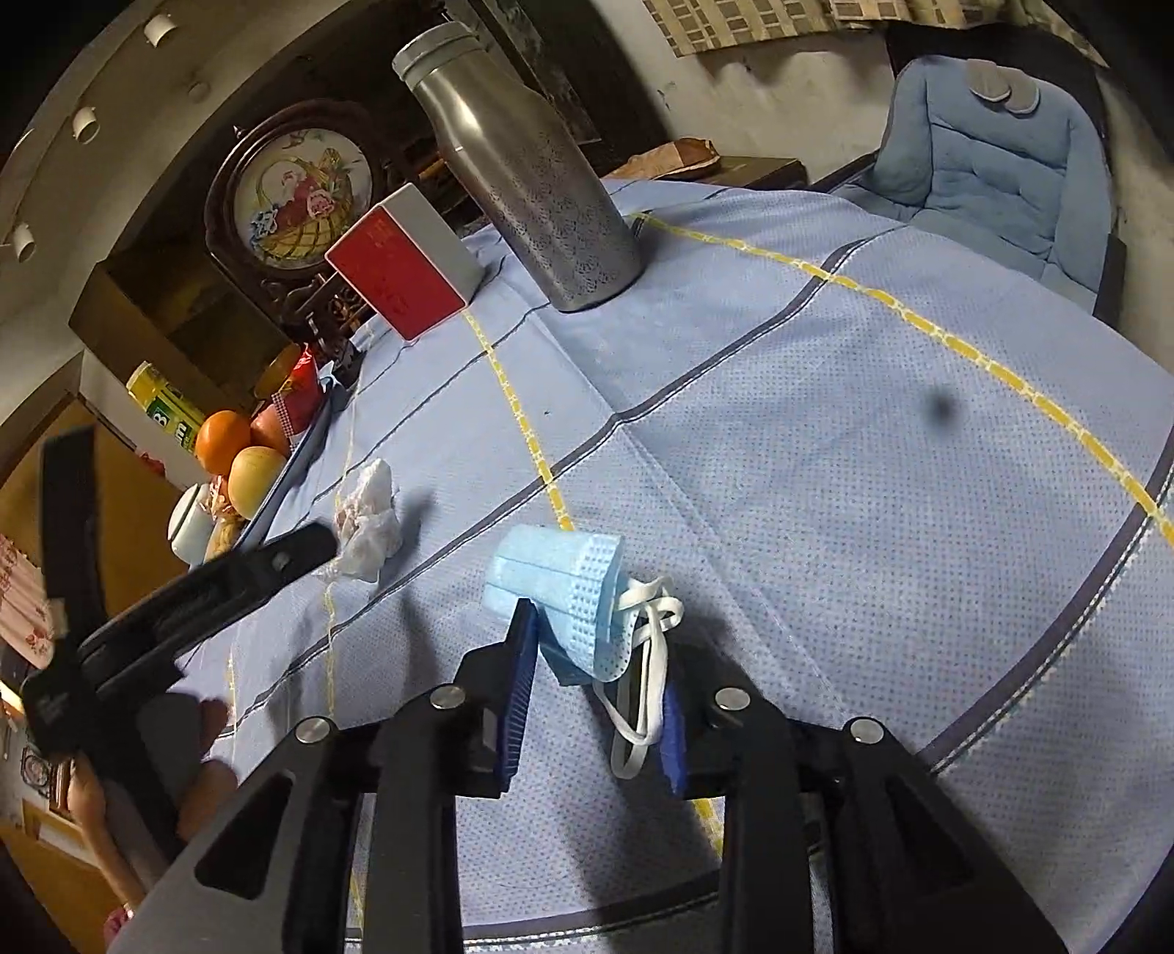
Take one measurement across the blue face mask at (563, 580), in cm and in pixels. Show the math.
Actual size ≈ 3.8 cm
Opposite edges: (552, 670), (570, 531)
Apparent size = √((570 − 552)² + (670 − 531)²) = 140 px
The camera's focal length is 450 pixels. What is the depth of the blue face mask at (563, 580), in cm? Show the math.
Distance from the camera = focal length × actual size ÷ apparent size = 450 × 3.8 ÷ 140 = 12.2 cm
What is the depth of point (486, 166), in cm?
19.8
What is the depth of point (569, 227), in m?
0.228
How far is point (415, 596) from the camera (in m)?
0.199
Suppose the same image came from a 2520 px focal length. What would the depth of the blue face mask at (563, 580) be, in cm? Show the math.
Distance from the camera = focal length × actual size ÷ apparent size = 2520 × 3.8 ÷ 140 = 68.4 cm
